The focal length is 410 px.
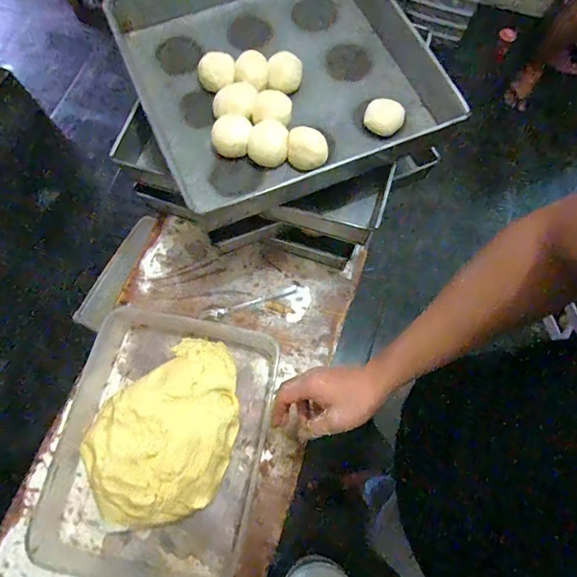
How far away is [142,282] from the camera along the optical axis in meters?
0.758

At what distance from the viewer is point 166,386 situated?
60.8cm

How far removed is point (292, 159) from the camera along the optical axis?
0.604 metres

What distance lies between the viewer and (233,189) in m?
0.620

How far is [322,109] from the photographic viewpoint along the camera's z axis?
2.168 feet

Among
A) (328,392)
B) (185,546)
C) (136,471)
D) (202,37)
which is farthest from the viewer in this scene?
(202,37)

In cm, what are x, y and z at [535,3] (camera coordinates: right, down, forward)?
(28.2, -32.6, 47.5)

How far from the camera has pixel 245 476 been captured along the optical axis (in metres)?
0.647

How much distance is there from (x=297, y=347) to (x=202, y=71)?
47.1cm

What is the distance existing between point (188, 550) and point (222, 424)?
19.2 cm

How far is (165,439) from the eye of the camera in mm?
570

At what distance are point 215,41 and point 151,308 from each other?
18.63 inches

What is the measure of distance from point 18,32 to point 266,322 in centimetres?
228.7

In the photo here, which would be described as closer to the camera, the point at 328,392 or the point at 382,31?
the point at 328,392

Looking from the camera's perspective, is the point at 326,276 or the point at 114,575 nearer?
the point at 114,575

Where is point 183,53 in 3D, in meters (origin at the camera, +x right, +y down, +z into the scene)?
(-0.175, -0.391, 0.689)

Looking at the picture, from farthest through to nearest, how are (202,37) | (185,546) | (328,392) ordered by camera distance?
1. (202,37)
2. (185,546)
3. (328,392)

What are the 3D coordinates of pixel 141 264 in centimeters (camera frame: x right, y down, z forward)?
(-27.3, -4.5, 77.2)

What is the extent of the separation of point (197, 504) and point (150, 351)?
26.1cm

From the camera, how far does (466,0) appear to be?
522 mm

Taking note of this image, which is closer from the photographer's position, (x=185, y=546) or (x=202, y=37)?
(x=185, y=546)

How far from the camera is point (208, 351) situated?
64.8 cm

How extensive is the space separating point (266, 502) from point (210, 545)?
0.100m
